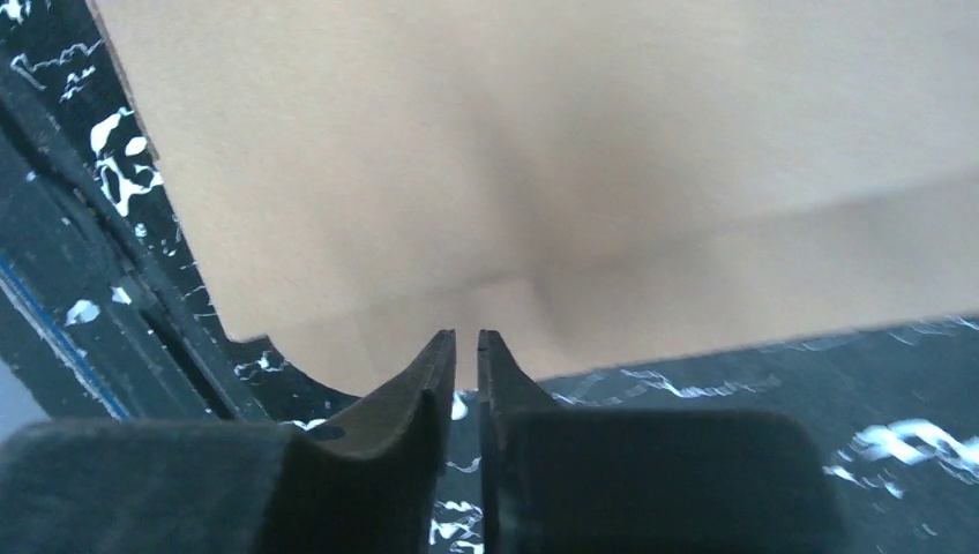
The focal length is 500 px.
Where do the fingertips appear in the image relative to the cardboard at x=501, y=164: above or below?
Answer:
below
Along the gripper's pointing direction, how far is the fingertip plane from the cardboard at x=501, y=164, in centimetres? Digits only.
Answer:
1.8
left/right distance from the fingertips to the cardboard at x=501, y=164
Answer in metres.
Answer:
0.011 right
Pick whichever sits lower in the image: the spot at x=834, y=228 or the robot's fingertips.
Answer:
the robot's fingertips
